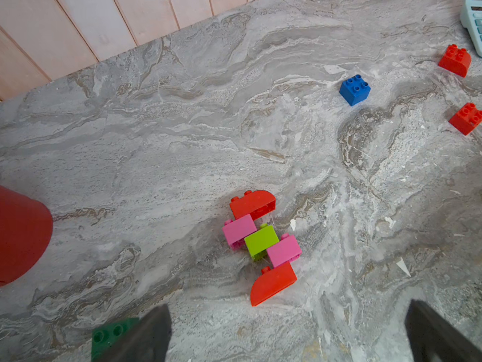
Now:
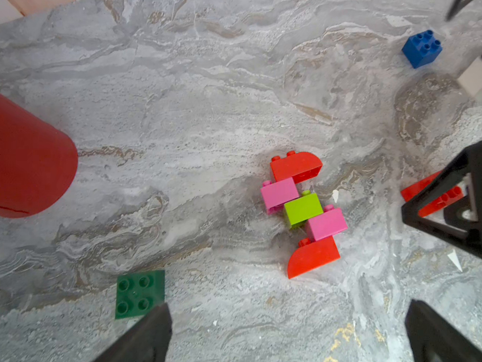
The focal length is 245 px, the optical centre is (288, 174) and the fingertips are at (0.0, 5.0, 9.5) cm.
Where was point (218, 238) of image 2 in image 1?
[188, 279]
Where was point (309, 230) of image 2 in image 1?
[270, 259]
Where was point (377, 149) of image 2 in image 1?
[326, 178]
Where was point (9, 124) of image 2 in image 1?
out of view
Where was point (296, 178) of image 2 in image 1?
[255, 214]
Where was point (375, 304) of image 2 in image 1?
[336, 318]
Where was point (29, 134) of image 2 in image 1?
[6, 208]
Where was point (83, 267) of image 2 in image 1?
[59, 326]
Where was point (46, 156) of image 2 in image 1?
[21, 225]
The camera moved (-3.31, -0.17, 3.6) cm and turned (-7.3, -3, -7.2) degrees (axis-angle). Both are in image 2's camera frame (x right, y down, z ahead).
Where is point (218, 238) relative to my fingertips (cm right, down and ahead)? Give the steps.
Same point in image 1: (188, 279)
Lens distortion: small
Corrected for the turn = (188, 279) rotated by (7.3, 3, 7.2) degrees = (197, 231)
Parallax in x = 197 - 218 = -21 px
Pixels from centre = 197 - 288 = -91 px
Depth = (focal length · move right - pixels from centre · move ahead) / parallax = (245 · (-3.31) - (-91) · 3.6) / (-21) = (-810.95 - (-327.6)) / (-21) = -483.35 / (-21) = 23.0 cm
Right of the camera ≈ -6.6 cm
Down from the camera ≈ 5.6 cm
Offset = (right, down, depth) - fingertips = (-6.6, 5.6, 23.0) - (0.0, 5.0, 9.5) = (-6.6, 0.6, 13.5) cm
Would the fingertips close on that exact spot? no
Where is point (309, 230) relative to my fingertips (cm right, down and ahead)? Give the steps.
Same point in image 1: (270, 259)
Lens distortion: small
Corrected for the turn = (270, 259) rotated by (7.3, 3, 7.2) degrees = (275, 223)
Parallax in x = 275 - 309 = -34 px
Pixels from centre = 275 - 288 = -13 px
Depth = (focal length · move right - pixels from centre · move ahead) / parallax = (245 · (-3.31) - (-13) · 3.6) / (-34) = (-810.95 - (-46.8)) / (-34) = -764.15 / (-34) = 22.5 cm
Right of the camera ≈ 1.9 cm
Down from the camera ≈ 4.8 cm
Offset = (right, down, depth) - fingertips = (1.9, 4.8, 22.5) - (0.0, 5.0, 9.5) = (1.9, -0.2, 13.0) cm
Would the fingertips close on that exact spot? no
